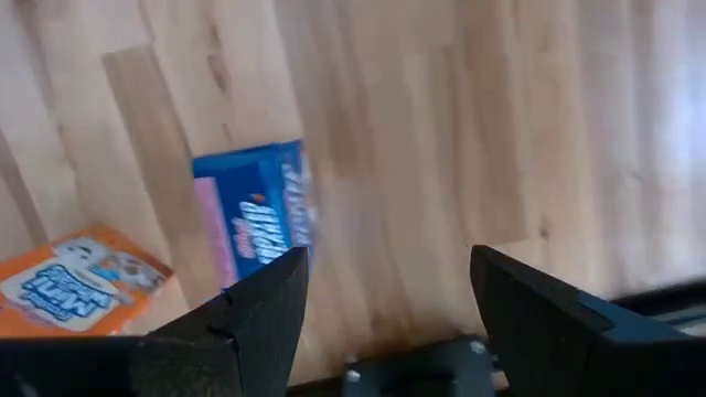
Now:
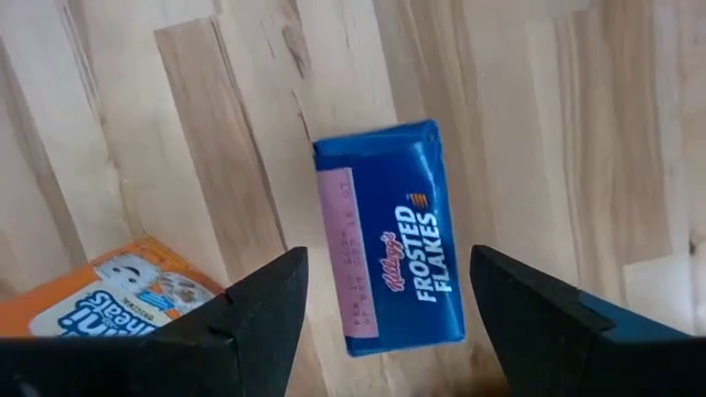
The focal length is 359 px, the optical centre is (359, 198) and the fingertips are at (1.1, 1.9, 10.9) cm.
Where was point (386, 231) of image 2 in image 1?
[235, 217]
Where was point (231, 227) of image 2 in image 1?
[169, 215]
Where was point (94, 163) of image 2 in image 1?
[53, 164]
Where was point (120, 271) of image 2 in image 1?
[74, 250]
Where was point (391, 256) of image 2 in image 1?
[240, 234]
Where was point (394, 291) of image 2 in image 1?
[246, 257]
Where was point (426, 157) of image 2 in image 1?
[267, 169]
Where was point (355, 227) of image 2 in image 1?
[218, 216]
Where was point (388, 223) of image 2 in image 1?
[237, 212]
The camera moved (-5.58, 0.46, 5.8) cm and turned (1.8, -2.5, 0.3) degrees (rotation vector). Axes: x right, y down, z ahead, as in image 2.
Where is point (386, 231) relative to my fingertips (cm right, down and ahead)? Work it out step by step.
In image 1: (235, 217)
Lens distortion: small
With the camera's turn undone = (235, 217) rotated by (-1.8, 2.5, -0.3) degrees = (252, 229)
Parallax in x = 252 - 386 = -134 px
Pixels from centre = 252 - 359 = -107 px
Depth = (focal length · move right - pixels from centre · move ahead) / parallax = (359 · (-5.58) - (-107) · 5.8) / (-134) = (-2003.22 - (-620.6)) / (-134) = -1382.62 / (-134) = 10.3 cm
Right of the camera = (x - centre x) · depth / focal length = (386 - 359) · 10.3 / 359 = 0.8 cm
Down from the camera = (y - centre y) · depth / focal length = (231 - 198) · 10.3 / 359 = 0.9 cm
From the fingertips = (right, down, depth) - fingertips = (0.8, 0.9, 10.3) - (1.1, 1.9, 10.9) = (-0.3, -1.0, -0.6) cm
Would closing now pinch that exact spot? maybe
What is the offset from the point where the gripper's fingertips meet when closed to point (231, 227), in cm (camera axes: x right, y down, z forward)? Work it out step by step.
In image 1: (169, 215)
Lens distortion: small
With the camera's turn undone = (169, 215) rotated by (-1.8, 2.5, -0.3) degrees = (188, 227)
Parallax in x = 188 - 231 = -43 px
Pixels from centre = 188 - 359 = -171 px
Depth = (focal length · move right - pixels from centre · move ahead) / parallax = (359 · (-5.58) - (-171) · 5.8) / (-43) = (-2003.22 - (-991.8)) / (-43) = -1011.42 / (-43) = 23.5 cm
Right of the camera = (x - centre x) · depth / focal length = (231 - 359) · 23.5 / 359 = -8.4 cm
Down from the camera = (y - centre y) · depth / focal length = (227 - 198) · 23.5 / 359 = 1.9 cm
From the fingertips = (right, down, depth) - fingertips = (-8.4, 1.9, 23.5) - (1.1, 1.9, 10.9) = (-9.5, 0.0, 12.6) cm
Would closing now pinch that exact spot? no
